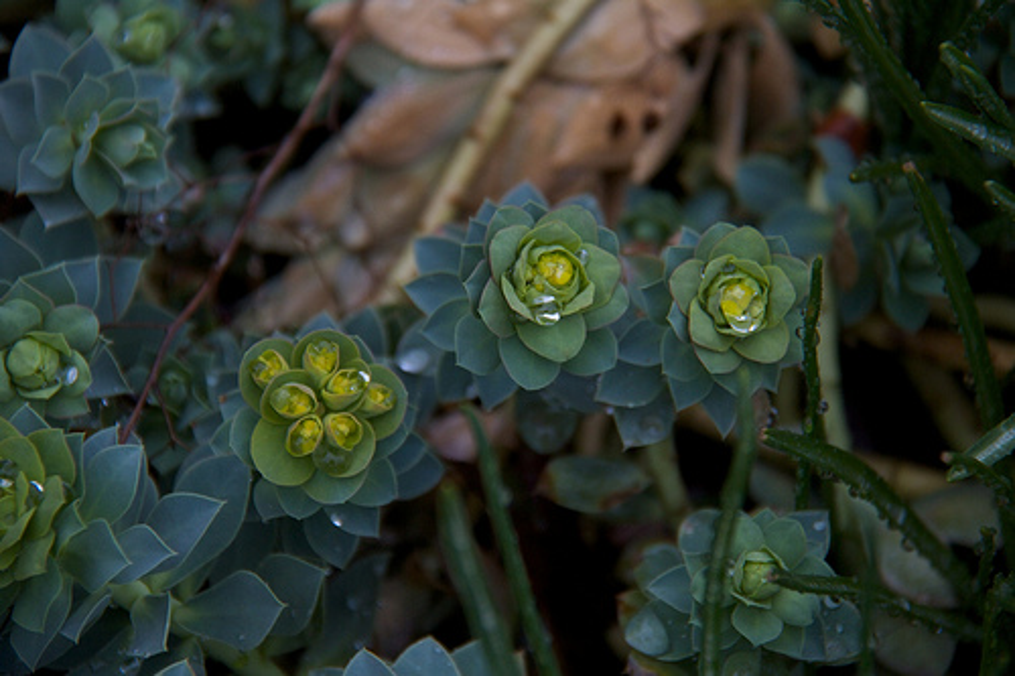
Q: The succulent-like rosette near [743, 591]: how long? A rough figure will do. Answer in a sentence.
A: Taking its longest dimension, the succulent-like rosette near [743, 591] measures about 5 cm.
Q: How far off is the succulent-like rosette near [743, 591] from the plant stem near [959, 299]? A rough figure will do. Answer in a sentence.
A: The distance separating the plant stem near [959, 299] and the succulent-like rosette near [743, 591] is roughly 8 cm.
Q: How far is the blue-green leaf near [232, 612] from where the picture was taken? A rough figure will do. Answer in a sentence.
A: The range from the camera to the blue-green leaf near [232, 612] is 31 cm.
